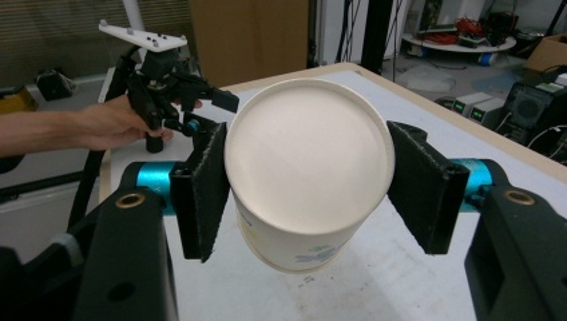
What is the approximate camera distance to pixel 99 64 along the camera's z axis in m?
2.074

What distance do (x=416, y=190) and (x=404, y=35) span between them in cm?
309.3

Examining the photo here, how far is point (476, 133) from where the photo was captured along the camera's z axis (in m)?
0.480

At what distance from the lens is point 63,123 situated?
35.2 cm

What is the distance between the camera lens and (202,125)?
0.336m

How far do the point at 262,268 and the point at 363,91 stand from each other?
0.424 meters

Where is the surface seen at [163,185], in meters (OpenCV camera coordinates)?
(-0.033, 0.007, 0.080)

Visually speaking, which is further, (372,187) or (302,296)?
(302,296)

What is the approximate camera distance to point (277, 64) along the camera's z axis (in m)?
1.978

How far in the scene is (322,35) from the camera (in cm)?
194.0

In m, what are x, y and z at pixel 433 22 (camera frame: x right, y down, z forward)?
(1.432, -1.312, 2.744)

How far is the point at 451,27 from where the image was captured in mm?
2585

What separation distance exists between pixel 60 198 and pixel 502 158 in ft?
4.843

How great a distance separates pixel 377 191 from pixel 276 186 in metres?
0.032

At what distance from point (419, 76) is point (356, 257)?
2.409 meters

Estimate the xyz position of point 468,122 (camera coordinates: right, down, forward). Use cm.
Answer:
(32.8, -6.7, 51.2)

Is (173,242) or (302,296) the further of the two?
(173,242)

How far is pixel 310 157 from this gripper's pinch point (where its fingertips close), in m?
0.019

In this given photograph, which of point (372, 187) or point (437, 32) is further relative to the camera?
point (437, 32)

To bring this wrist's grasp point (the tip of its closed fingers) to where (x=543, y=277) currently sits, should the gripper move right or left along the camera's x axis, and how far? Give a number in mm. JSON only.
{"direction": "right", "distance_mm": 35}

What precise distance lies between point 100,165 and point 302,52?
70.69 inches

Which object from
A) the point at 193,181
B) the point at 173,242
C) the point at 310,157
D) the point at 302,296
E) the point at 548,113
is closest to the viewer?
the point at 193,181

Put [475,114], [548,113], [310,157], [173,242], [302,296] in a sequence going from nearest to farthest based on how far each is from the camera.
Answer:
[310,157] → [302,296] → [173,242] → [548,113] → [475,114]

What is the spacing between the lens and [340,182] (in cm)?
9.2

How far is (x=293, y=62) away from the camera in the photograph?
2016 millimetres

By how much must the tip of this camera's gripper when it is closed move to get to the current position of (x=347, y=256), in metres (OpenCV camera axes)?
(0.053, 0.087, 0.169)

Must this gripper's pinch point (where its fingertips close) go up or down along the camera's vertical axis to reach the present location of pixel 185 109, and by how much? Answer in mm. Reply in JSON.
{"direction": "up", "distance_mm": 78}
